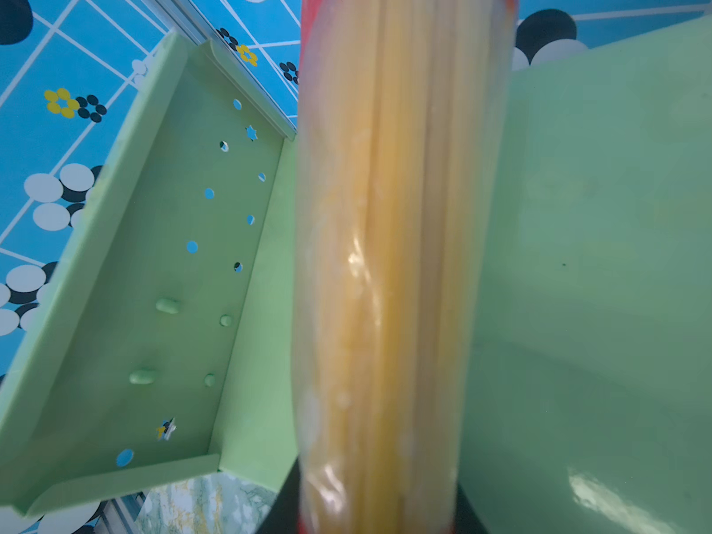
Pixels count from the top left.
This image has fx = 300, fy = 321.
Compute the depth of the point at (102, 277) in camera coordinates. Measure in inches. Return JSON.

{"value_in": 4.6}

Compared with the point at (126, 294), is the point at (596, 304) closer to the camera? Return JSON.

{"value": true}

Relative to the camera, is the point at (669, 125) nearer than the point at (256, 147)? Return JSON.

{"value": true}

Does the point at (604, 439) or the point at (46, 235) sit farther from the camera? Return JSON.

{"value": "point at (46, 235)"}

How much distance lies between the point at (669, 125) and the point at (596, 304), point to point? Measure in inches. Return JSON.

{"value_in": 2.8}

